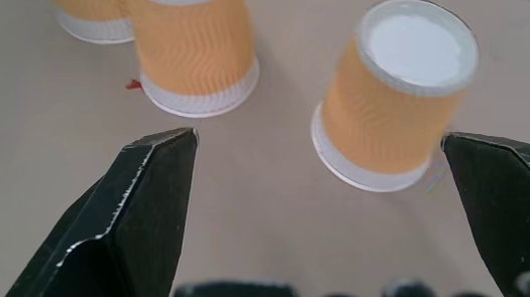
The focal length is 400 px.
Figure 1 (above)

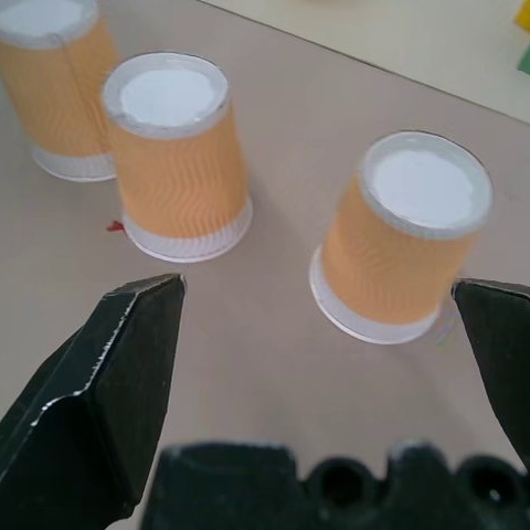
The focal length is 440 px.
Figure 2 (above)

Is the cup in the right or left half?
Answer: right
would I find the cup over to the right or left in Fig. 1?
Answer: right
